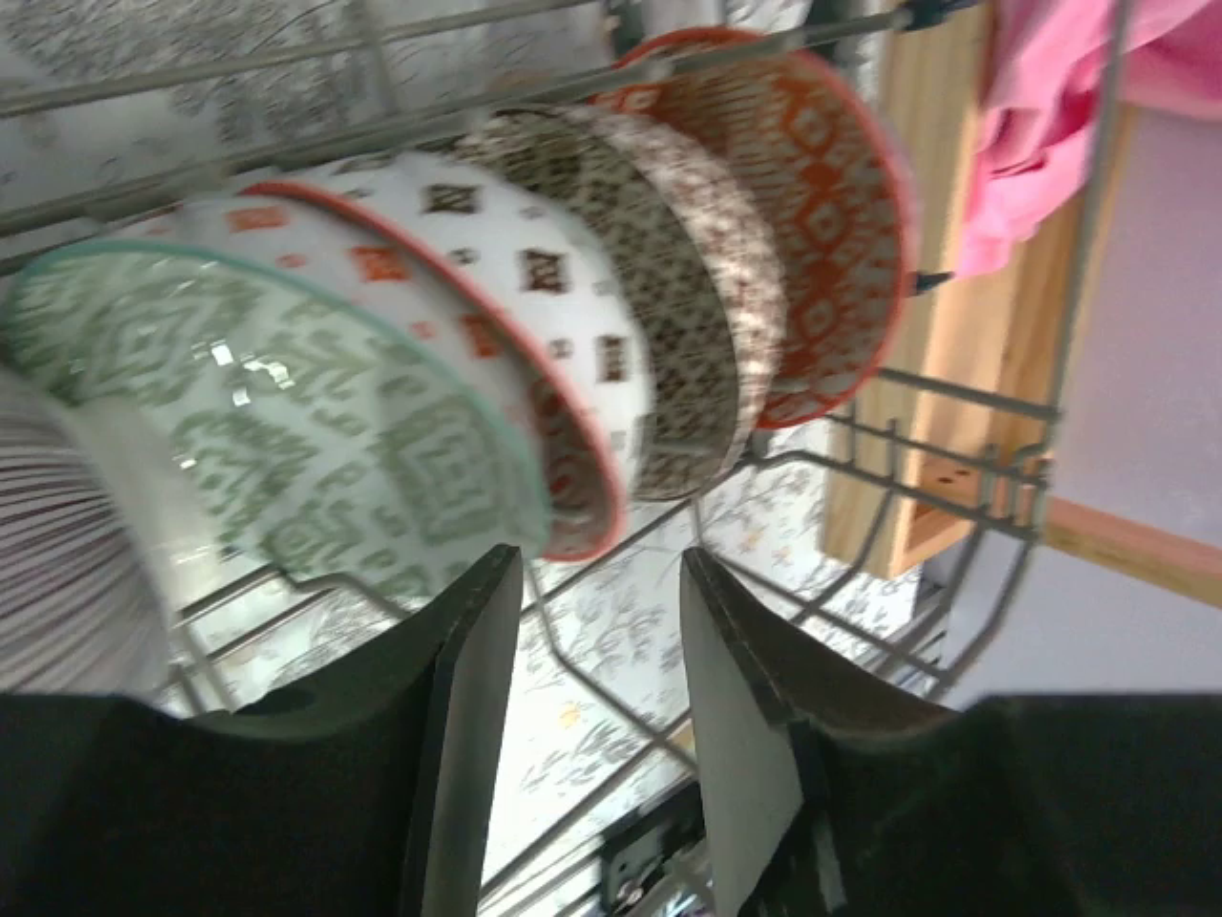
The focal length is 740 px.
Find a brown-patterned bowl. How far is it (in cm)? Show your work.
Position in the image: (684, 237)
Edge pixels: (566, 107), (743, 441)
Apparent span = √((743 − 566)² + (441 − 107)²) = 378 px
Actual span ≈ 9.0 cm
Distance = focal length × actual span / apparent span = 740 × 9.0 / 378 = 17.6 cm
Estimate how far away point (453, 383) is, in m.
0.129
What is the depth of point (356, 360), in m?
0.207
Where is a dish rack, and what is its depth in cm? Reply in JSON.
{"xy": [1020, 478], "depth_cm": 27.0}
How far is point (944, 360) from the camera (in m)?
0.520
